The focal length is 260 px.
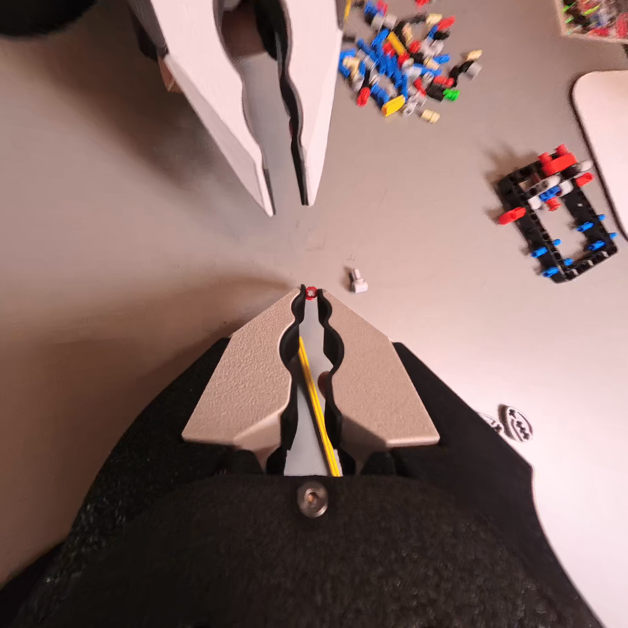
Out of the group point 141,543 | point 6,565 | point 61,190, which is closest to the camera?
point 141,543

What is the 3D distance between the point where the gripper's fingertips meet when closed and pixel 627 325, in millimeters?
235

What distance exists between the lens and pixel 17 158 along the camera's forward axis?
161 mm

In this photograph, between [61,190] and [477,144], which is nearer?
[61,190]

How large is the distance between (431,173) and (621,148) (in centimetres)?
17.3

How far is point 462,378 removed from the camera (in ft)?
0.564

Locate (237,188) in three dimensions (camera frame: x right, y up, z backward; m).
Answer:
(-0.051, 0.083, -0.176)

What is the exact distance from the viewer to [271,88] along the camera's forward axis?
0.628ft

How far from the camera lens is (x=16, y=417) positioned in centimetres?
13.9

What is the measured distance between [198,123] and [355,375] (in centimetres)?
20.1

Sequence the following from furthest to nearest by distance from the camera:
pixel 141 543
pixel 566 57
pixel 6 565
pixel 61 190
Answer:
1. pixel 566 57
2. pixel 61 190
3. pixel 6 565
4. pixel 141 543

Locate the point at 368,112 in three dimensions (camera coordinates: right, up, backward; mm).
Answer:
(41, 152, -198)

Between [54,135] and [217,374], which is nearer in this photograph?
[217,374]

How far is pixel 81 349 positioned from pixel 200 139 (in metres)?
0.151

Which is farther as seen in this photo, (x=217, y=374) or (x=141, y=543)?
(x=217, y=374)

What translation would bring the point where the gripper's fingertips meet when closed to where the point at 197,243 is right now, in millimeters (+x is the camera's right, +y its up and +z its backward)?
(-73, 30, -14)

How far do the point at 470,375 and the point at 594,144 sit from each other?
22.4 cm

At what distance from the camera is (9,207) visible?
15.6 cm

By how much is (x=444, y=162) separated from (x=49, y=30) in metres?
0.286

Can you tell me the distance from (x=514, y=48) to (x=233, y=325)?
0.331m

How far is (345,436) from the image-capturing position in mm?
72

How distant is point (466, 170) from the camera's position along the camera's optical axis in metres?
0.201

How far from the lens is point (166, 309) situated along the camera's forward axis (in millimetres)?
157

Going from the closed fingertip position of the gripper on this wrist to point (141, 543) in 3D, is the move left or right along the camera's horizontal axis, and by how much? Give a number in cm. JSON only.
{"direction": "left", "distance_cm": 2.9}

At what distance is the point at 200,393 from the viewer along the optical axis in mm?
75

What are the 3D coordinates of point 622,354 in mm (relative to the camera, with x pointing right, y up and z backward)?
(222, -29, -189)

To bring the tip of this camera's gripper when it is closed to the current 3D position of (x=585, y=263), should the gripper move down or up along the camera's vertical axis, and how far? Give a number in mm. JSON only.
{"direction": "up", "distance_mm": 22}
